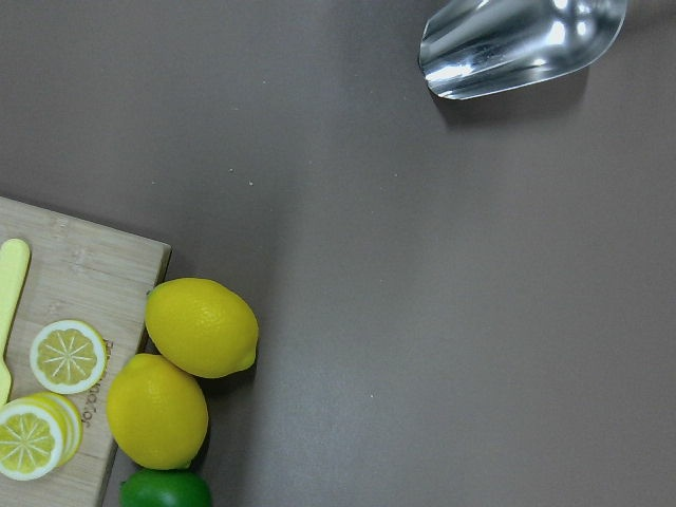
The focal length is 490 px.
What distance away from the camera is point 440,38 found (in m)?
0.39

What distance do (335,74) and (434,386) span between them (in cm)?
27.0

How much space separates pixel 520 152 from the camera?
1.321ft

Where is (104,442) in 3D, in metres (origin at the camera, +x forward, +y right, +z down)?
(0.387, -0.187, 0.151)

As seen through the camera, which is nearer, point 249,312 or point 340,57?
point 249,312

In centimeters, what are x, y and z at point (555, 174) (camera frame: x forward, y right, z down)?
(40.3, 17.8, -6.4)

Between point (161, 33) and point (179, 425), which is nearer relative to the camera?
point (179, 425)

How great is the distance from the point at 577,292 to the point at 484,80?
0.616 ft

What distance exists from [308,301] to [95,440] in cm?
20.1

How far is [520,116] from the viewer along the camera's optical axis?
402 millimetres

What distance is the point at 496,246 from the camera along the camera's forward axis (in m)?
0.40

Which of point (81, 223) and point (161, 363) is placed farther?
point (81, 223)

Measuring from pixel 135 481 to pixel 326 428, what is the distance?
5.90 inches

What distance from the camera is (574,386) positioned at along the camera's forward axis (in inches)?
15.87

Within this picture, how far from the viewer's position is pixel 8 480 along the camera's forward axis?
1.269 ft

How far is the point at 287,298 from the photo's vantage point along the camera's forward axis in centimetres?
40.3

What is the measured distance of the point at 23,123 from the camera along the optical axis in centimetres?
40.2

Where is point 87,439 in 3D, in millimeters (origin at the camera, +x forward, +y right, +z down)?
(387, -200, 149)

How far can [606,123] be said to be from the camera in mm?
403

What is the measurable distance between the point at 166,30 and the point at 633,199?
410 mm

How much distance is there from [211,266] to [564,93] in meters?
0.32
